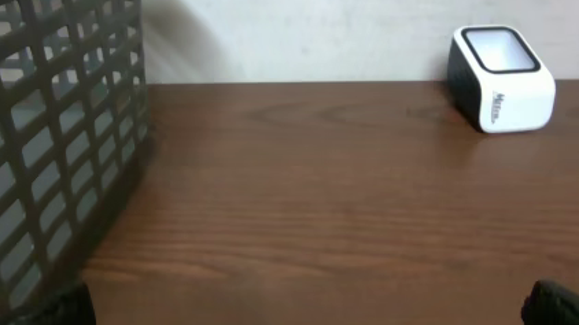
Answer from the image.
How wide do my fingers need to spread to hold the white rounded scanner @ x=501, y=81, in m? Round it.
Maybe 0.12 meters.
What distance separates the white rounded scanner @ x=501, y=81 from the camera, in m? Round it.
Estimated at 0.47 meters.
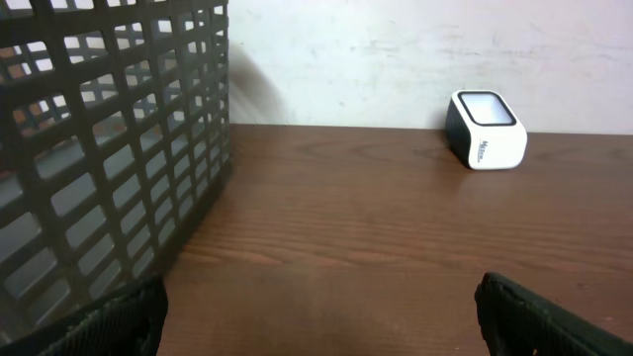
What distance separates the white rounded scanner @ x=487, y=133 from the camera, in m? Round it.
Estimated at 0.45 meters.
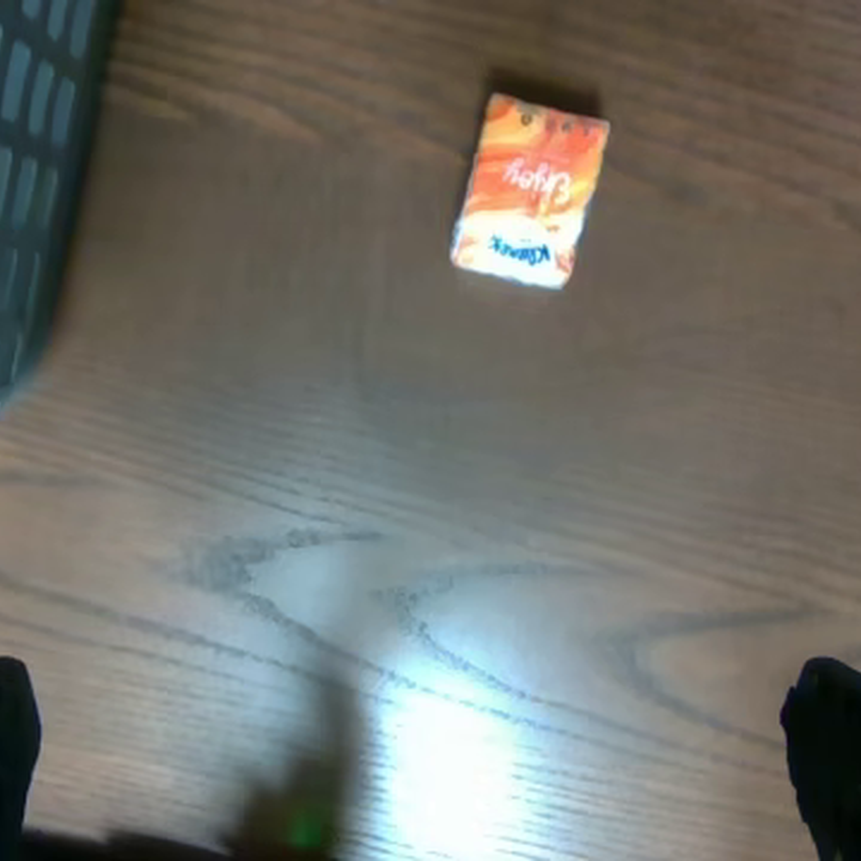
What distance separates the orange packet @ x=536, y=159 from the camera, in m? Round it.
Estimated at 0.33 meters.
